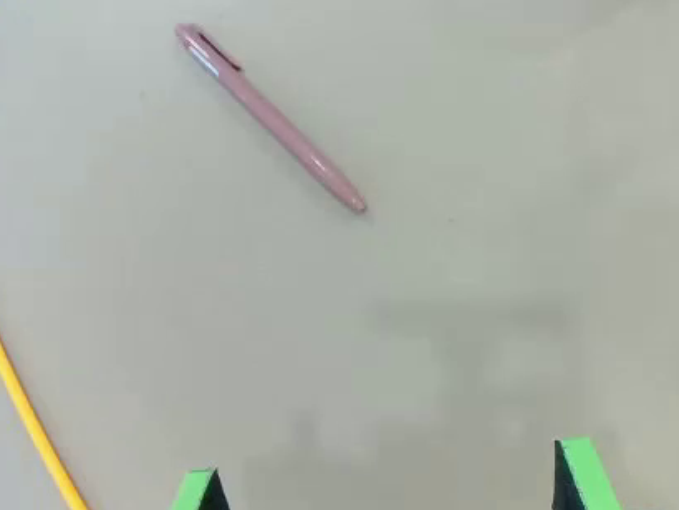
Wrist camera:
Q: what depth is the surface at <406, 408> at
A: 24.4 centimetres.
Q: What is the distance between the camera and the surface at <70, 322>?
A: 28.7 centimetres.
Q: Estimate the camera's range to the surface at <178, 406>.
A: 26.6 centimetres.
